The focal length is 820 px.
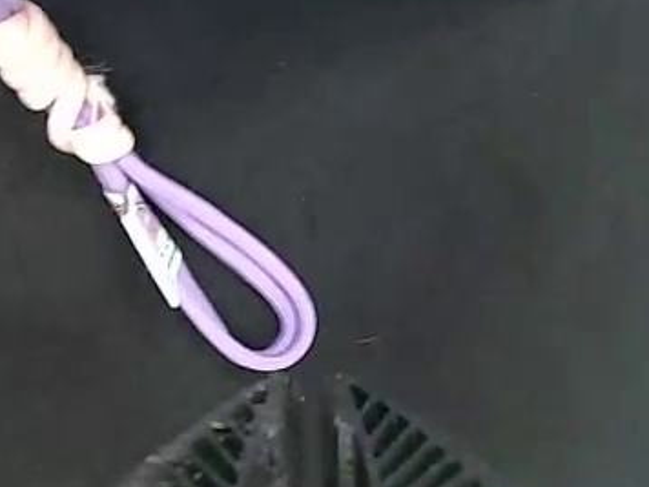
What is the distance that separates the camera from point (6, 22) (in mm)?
189

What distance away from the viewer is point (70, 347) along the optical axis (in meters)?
0.23

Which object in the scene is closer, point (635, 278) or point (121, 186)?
point (121, 186)

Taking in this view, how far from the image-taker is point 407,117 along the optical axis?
0.834 feet

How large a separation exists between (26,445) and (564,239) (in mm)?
185

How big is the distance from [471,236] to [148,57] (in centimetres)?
11.5

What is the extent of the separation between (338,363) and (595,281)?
10.5 cm

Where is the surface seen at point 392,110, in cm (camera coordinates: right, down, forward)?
(2.1, -4.0, 25.2)

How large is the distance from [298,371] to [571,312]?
108 mm

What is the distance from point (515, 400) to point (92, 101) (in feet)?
0.58

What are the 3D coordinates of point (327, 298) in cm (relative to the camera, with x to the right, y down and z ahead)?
(0.1, 1.7, 25.7)

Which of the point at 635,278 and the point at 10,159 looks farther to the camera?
the point at 635,278

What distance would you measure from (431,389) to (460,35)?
0.12 m

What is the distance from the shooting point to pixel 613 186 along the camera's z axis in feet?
0.95

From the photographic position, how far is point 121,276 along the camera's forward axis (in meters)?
0.23

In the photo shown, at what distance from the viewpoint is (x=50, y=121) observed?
0.21 meters

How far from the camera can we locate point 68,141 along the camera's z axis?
212mm

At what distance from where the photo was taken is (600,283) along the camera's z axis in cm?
29.9

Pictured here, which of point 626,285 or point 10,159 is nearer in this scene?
point 10,159

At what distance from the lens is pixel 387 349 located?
0.884 ft

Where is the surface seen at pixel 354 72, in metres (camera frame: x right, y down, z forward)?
(0.009, -0.050, 0.245)
